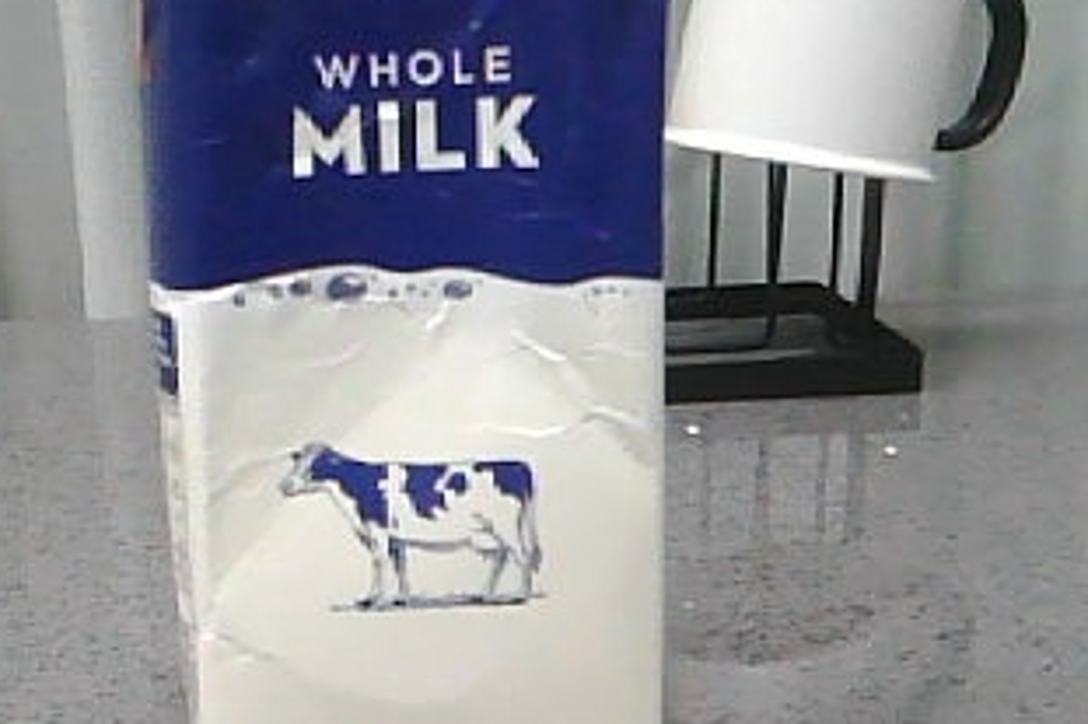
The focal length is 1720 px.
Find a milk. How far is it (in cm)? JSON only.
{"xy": [404, 8], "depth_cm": 24.1}
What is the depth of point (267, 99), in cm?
24.2
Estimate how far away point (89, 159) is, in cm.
75.0
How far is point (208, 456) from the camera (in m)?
0.254
